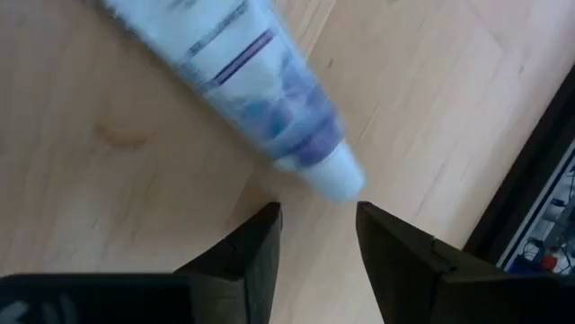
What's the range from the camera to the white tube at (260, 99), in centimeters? 7.4 centimeters.
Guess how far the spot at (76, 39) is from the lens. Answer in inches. 2.4 inches.
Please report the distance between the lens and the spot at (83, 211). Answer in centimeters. 6.9 centimeters.
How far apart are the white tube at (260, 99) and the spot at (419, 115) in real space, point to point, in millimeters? 72 millimeters.
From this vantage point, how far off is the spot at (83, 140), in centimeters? 6.4 centimeters.
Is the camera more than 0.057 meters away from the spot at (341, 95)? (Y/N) Y.
